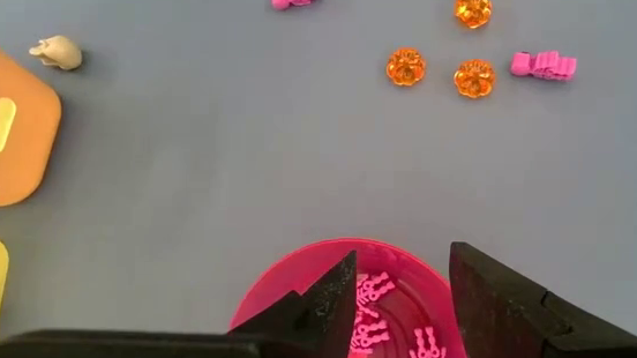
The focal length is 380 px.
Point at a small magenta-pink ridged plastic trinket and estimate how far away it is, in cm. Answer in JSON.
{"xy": [547, 66], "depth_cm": 21.2}
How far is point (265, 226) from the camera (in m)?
0.228
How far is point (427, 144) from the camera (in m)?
0.226
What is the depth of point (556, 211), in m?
0.210
